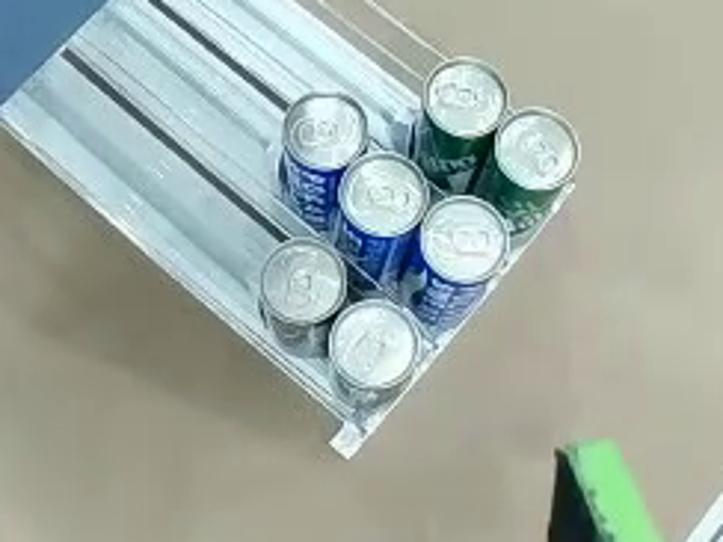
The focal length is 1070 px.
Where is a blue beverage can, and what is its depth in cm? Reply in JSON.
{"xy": [380, 191], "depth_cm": 61.0}
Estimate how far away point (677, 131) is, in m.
0.77
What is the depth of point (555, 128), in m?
0.62
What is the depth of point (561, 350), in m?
0.71
